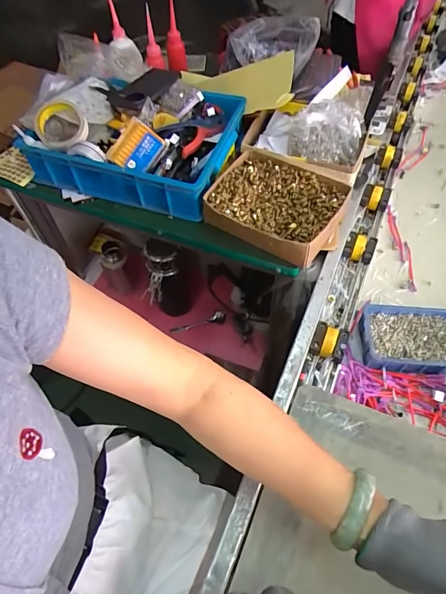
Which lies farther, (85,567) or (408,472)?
(408,472)

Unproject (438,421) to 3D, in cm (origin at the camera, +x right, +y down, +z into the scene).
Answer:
(31.5, 18.2, 55.9)

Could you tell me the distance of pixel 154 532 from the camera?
19.78 inches

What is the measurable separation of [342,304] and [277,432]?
1.133 feet

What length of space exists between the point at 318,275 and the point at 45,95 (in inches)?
25.70

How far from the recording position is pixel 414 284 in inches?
27.23

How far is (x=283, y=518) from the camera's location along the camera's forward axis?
0.438 metres

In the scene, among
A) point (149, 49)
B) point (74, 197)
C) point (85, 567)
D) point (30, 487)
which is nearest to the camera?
point (30, 487)

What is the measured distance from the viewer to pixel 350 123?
0.725m

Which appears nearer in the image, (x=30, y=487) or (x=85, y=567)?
(x=30, y=487)

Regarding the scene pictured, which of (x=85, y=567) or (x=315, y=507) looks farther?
(x=85, y=567)

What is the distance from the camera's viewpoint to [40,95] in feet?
2.549

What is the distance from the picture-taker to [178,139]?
0.713 meters

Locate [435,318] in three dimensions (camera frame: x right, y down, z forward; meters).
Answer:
(0.338, 0.034, 0.610)

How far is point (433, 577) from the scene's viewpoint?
0.981 ft

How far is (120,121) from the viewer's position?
75.1 centimetres

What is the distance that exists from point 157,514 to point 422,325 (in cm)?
48.5

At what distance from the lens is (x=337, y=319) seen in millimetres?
627

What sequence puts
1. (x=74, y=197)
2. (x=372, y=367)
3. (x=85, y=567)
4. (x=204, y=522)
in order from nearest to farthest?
1. (x=85, y=567)
2. (x=204, y=522)
3. (x=372, y=367)
4. (x=74, y=197)

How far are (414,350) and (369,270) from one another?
18.1 centimetres

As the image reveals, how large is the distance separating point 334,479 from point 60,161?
66.6cm

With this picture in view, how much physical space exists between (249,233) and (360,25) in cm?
91.3

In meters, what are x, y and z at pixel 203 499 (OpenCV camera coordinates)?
(-0.028, 0.286, 0.542)
